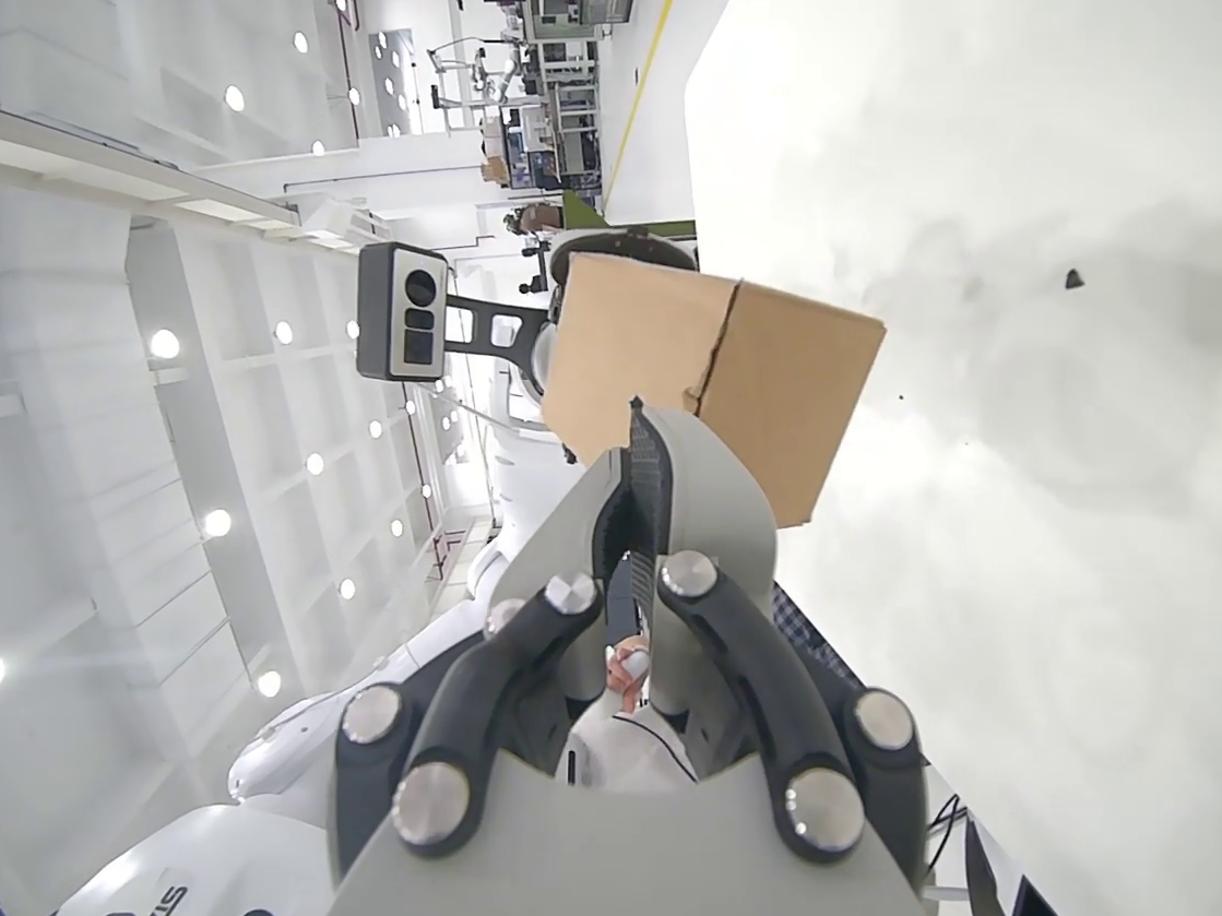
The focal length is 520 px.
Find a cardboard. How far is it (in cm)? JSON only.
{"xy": [775, 369], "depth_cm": 15.2}
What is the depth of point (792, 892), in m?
0.048
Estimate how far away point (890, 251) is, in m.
0.295
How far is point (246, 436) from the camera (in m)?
4.269
